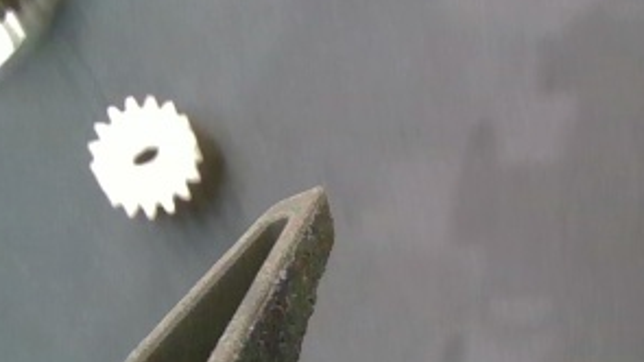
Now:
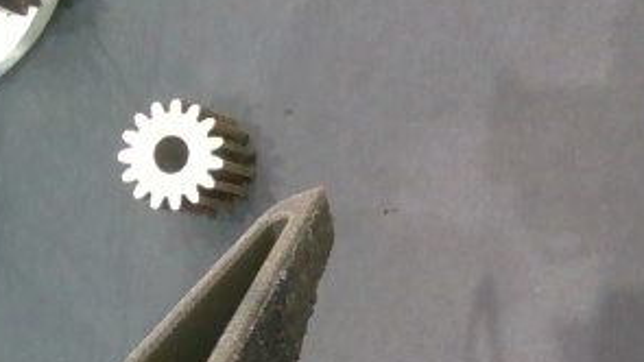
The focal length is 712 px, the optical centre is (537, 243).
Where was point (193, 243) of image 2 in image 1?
[156, 247]
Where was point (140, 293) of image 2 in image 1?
[96, 295]
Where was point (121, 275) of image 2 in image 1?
[77, 277]
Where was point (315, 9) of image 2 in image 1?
[293, 34]
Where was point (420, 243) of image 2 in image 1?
[381, 253]
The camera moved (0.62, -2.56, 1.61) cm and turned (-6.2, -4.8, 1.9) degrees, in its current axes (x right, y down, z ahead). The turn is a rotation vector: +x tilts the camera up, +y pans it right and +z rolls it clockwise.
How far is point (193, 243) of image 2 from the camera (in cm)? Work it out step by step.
In image 1: (156, 247)
Lens distortion: small
Without the rotation = (156, 247) rotated by (6.2, 4.8, -1.9) degrees = (227, 182)
Parallax in y = 182 - 243 = -61 px
Pixels from centre = 182 - 243 = -61 px
Depth = (focal length * move down - pixels from centre * move ahead) / parallax = (712 * (-2.56) - (-61) * 1.61) / (-61) = (-1822.72 - (-98.21)) / (-61) = -1724.51 / (-61) = 28.3 cm
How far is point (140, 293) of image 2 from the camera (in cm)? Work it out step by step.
In image 1: (96, 295)
Lens distortion: small
Without the rotation = (96, 295) rotated by (6.2, 4.8, -1.9) degrees = (176, 230)
Parallax in y = 230 - 293 = -63 px
Pixels from centre = 230 - 243 = -13 px
Depth = (focal length * move down - pixels from centre * move ahead) / parallax = (712 * (-2.56) - (-13) * 1.61) / (-63) = (-1822.72 - (-20.93)) / (-63) = -1801.79 / (-63) = 28.6 cm
